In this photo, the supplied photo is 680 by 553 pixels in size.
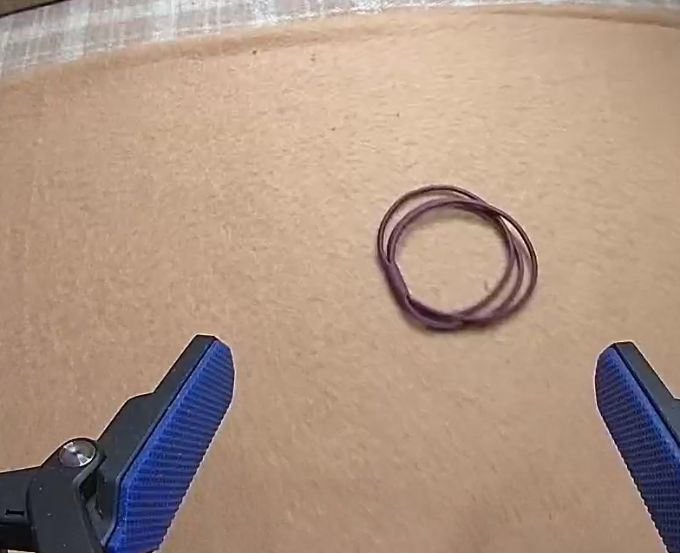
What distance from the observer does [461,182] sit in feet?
0.639

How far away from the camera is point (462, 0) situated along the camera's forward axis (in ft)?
0.755

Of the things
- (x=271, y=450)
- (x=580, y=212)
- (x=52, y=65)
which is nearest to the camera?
(x=271, y=450)

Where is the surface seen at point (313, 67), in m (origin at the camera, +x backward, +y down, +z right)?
(-0.211, -0.086, -0.013)

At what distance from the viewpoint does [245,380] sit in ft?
0.561

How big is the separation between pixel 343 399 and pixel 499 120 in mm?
126

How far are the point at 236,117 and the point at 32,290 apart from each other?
0.105 meters

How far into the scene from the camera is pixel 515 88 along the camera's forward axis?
21.0 centimetres

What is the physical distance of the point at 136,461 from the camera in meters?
0.079

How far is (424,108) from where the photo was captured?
0.205 metres

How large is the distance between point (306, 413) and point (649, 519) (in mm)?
126

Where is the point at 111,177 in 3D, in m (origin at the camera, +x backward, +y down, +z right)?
(-0.194, -0.035, -0.090)

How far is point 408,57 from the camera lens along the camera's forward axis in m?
0.214

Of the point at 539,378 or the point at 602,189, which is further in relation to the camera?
the point at 602,189

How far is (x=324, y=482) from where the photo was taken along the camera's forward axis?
16.1 centimetres

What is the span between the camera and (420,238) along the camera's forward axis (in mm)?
187

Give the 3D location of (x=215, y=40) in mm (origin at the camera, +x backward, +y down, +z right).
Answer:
(-215, -101, -58)

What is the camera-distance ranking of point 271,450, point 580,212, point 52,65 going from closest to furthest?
1. point 271,450
2. point 580,212
3. point 52,65

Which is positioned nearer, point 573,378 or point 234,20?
point 573,378

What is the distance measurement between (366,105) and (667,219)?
13.5 centimetres

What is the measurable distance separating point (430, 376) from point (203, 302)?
0.080 meters

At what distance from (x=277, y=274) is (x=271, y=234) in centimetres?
1.5

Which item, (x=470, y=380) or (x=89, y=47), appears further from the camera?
(x=89, y=47)
